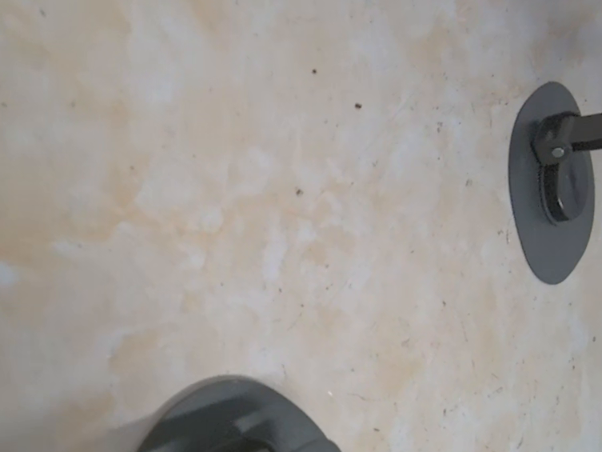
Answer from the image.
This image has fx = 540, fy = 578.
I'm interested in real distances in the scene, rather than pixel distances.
<question>What distance separates the point at column 299, row 411 from the point at column 132, row 299?</question>
<answer>6.2 centimetres</answer>
<question>What distance separates the point at column 241, row 143 from the point at column 565, row 197?</question>
<answer>18.2 centimetres</answer>
<question>What distance separates the point at column 2, row 393 from the point at column 46, row 294?</question>
<answer>2.1 centimetres</answer>
<question>Compute the depth of the point at column 132, row 299 in camera coordinates.</question>
<answer>12.1 centimetres</answer>
<question>please estimate depth for the point at column 565, row 197</question>
<answer>27.3 centimetres</answer>
<question>Who's closer to the camera, the point at column 2, row 393 or the point at column 299, row 411?</question>
<answer>The point at column 2, row 393</answer>
<question>Tell me how far into the scene the point at column 46, row 294 sits, measured from the camera.</question>
<answer>10.7 centimetres</answer>
<question>Need depth of the point at column 241, row 143 from the camera.</question>
<answer>15.0 centimetres</answer>
